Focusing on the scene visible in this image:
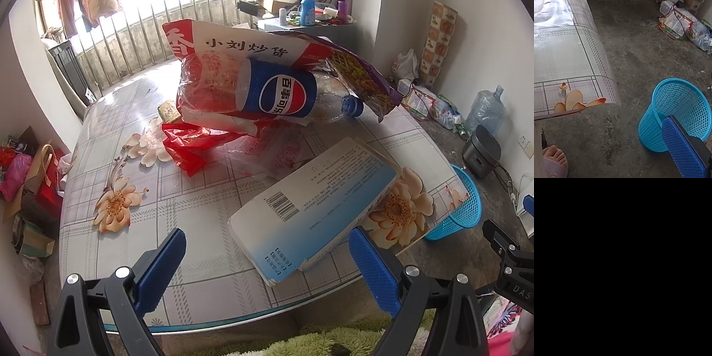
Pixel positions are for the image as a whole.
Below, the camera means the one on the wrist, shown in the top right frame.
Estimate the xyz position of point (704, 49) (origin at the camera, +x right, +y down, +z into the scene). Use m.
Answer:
(0.613, -0.272, 1.238)

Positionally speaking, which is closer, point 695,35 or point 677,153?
point 677,153

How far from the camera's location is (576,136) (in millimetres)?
669

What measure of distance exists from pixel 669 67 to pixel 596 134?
0.575 m

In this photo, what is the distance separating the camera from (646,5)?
1385mm

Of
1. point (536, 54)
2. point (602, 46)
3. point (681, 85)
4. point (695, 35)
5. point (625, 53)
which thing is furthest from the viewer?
point (695, 35)

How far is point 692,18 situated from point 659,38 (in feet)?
1.263

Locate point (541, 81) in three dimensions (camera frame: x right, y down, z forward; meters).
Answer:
(-0.100, -0.008, 0.209)

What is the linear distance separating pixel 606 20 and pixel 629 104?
0.600 meters

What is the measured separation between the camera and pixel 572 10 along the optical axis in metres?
0.312

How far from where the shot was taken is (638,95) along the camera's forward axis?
2.821 ft

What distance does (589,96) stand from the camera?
0.220 metres

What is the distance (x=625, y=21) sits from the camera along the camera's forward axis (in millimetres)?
1167

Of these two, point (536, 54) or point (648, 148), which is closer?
point (536, 54)

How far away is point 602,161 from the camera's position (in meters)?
0.647

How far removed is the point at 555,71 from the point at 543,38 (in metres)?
0.069

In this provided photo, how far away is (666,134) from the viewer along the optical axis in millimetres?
114
